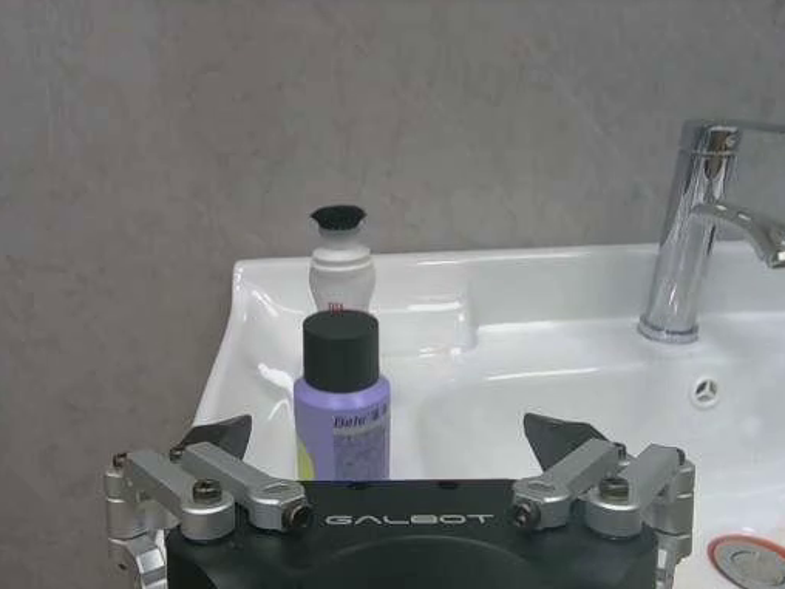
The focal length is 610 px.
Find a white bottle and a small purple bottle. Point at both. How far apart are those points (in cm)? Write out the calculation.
White bottle: at (343, 272), depth ≈ 38.2 cm
Small purple bottle: at (343, 391), depth ≈ 26.5 cm
Gap across the image ≈ 5.5 cm
Depth gap = 38.2 - 26.5 = 11.7 cm
Total distance = √(gap across the image² + depth gap²) = √(5.5² + 11.7²) = 12.9 cm
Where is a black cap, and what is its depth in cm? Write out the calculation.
Position in the image: (340, 337)
Opposite edges: (340, 311), (340, 391)
Apparent size = 391 - 311 = 80 px
True size ≈ 3.7 cm
Distance = focal length × true size / apparent size = 610 × 3.7 / 80 = 28.2 cm
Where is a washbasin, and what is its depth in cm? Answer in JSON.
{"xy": [495, 337], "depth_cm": 55.8}
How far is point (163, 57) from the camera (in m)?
0.514
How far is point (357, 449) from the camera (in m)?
0.271
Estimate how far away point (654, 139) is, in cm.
57.0
